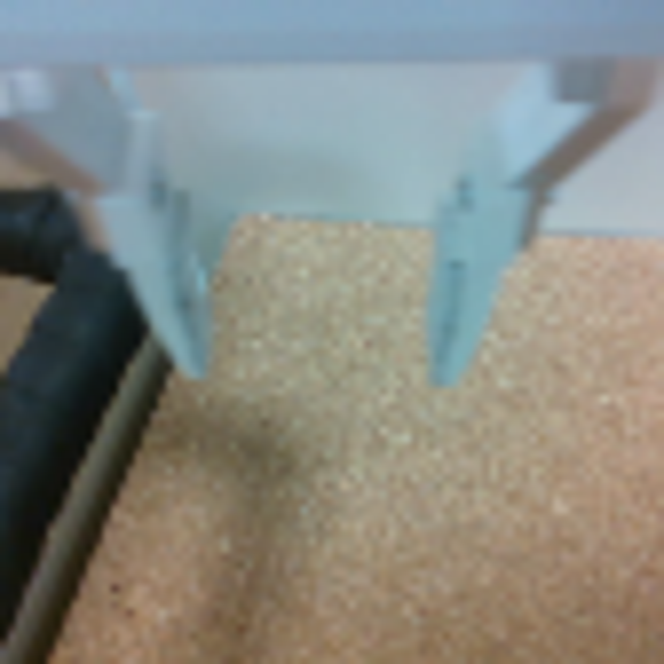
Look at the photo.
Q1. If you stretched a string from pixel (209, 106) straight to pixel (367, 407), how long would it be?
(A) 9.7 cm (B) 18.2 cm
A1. (B) 18.2 cm

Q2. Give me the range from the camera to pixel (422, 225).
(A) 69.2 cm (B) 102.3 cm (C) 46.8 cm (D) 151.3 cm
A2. (C) 46.8 cm

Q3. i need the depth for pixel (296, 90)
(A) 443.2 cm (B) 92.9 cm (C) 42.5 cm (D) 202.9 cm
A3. (C) 42.5 cm

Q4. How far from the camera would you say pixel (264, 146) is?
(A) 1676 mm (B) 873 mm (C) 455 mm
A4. (C) 455 mm

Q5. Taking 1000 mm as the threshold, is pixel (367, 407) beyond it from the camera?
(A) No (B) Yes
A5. (A) No

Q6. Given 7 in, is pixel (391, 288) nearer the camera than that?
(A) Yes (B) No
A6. (B) No

